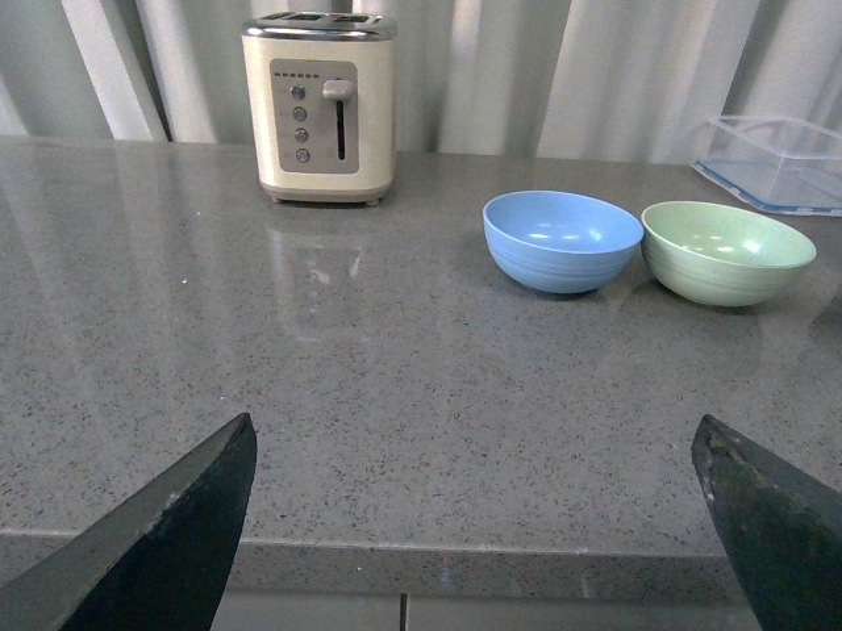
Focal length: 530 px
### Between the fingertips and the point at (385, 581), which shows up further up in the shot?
The fingertips.

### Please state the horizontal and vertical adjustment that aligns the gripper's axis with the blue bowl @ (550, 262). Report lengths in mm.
89 mm right, 88 mm down.

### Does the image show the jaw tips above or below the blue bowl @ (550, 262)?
Below.

